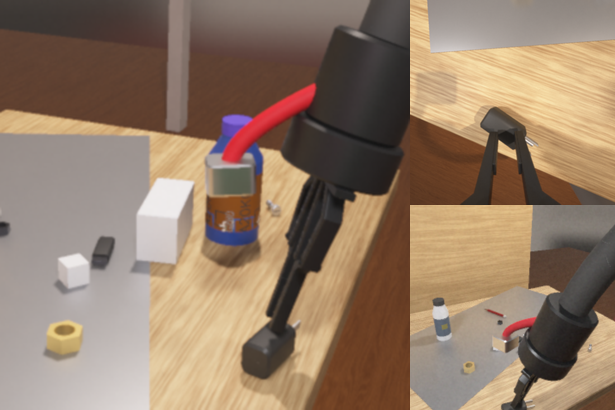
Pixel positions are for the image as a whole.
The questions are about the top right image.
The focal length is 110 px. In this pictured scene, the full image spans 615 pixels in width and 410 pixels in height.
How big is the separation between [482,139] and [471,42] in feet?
0.399

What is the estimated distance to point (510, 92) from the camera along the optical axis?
13.7 centimetres

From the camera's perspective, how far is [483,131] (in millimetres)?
141

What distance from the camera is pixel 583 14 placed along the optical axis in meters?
0.128

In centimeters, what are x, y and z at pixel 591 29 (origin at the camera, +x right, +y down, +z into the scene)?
(8.5, -8.0, 12.8)

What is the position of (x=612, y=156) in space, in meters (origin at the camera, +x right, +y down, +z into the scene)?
(0.114, 0.062, 0.137)

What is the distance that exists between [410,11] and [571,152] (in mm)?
268

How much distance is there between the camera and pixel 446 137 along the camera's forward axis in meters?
1.124

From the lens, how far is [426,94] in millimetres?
141

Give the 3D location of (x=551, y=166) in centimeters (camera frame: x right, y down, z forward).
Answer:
(4.6, 7.9, 14.1)

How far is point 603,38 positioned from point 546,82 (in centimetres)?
7.3

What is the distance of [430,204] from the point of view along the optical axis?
117.9cm

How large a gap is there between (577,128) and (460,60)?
0.540 feet

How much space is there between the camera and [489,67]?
0.446ft

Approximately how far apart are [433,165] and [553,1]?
157.5 centimetres

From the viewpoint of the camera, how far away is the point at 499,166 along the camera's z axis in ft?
3.679

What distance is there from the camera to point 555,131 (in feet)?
0.453
